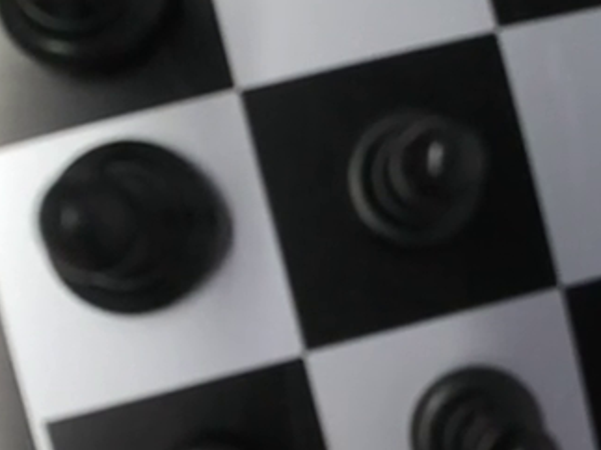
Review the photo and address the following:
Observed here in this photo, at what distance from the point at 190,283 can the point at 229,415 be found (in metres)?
0.016

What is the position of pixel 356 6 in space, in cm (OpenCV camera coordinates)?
(0.7, -2.6, 11.0)

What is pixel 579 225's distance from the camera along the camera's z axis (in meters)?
0.111

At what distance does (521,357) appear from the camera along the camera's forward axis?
11.0cm

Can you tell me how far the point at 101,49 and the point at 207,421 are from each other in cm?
4.4

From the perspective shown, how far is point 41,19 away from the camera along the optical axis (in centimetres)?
9.9

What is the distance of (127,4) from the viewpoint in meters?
0.101

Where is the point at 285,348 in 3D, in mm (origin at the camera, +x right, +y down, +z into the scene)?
(-2, 14, 108)

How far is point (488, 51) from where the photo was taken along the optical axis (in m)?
0.111

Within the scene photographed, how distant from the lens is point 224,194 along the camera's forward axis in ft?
0.356

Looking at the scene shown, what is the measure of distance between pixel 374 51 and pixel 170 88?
0.024 m

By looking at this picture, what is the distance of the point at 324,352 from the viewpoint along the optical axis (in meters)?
0.109

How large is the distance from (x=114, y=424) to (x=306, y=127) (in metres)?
0.041

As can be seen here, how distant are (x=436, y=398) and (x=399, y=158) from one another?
0.101 feet

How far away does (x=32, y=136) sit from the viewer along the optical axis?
0.107 meters

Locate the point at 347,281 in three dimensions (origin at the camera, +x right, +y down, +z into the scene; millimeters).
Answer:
(5, 7, 109)

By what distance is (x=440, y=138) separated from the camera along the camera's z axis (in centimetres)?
8.8

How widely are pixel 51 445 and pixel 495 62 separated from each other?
6.9cm
